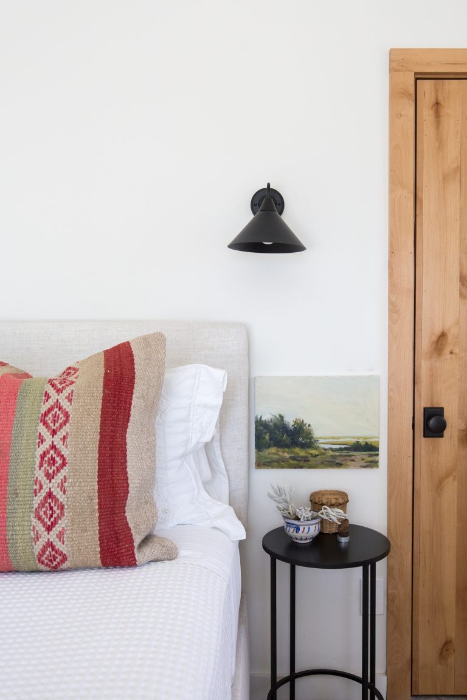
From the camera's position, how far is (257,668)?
5.71 feet

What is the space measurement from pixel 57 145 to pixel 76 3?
45 centimetres

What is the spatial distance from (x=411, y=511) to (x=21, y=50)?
1962 millimetres

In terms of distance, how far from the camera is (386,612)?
172 centimetres

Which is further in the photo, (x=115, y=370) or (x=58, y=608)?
(x=115, y=370)

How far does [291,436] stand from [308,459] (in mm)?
95

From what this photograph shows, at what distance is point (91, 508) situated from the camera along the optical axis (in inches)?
42.5

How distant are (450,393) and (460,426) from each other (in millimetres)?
117

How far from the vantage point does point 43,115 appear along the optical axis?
1719 mm

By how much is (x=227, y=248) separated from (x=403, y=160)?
24.7 inches

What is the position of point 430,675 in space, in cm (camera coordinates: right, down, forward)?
(65, 108, 175)

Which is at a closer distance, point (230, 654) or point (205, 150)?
point (230, 654)

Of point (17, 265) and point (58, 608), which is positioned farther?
point (17, 265)

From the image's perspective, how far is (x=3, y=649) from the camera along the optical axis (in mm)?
785

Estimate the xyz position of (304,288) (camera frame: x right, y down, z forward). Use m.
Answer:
(0.23, -0.20, 1.72)

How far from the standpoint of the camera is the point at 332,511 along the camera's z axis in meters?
1.55

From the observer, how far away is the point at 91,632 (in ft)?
2.72

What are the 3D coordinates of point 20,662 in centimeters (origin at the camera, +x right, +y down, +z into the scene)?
(-31, 45, 76)

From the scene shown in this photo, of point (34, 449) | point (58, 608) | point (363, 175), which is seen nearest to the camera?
point (58, 608)

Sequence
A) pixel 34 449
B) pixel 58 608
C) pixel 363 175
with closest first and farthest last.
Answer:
pixel 58 608 → pixel 34 449 → pixel 363 175

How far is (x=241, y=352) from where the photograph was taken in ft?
5.46

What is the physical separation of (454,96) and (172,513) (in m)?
1.57

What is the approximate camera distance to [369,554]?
4.69 ft
